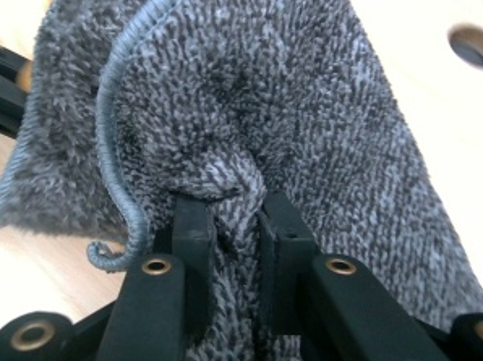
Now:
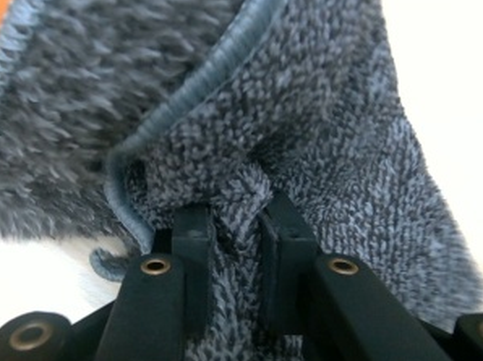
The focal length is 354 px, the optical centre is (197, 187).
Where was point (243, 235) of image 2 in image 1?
moved
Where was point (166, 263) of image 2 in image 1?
on the gripper
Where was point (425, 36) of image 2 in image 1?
[443, 184]
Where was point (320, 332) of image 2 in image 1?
on the gripper
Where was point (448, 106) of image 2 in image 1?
[460, 233]
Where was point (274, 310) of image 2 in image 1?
on the gripper
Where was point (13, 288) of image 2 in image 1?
hidden
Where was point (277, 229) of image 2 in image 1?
on the gripper
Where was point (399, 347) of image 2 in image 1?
on the gripper
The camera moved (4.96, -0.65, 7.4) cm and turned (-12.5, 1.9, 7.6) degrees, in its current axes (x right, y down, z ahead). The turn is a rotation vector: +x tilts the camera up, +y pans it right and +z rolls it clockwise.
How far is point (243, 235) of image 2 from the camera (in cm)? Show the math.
In image 1: it moved, so can't triangulate
Estimated depth ~ 8.4 cm
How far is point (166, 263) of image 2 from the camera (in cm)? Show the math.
In image 1: it moves with the camera, so can't triangulate
Estimated depth ~ 7.1 cm
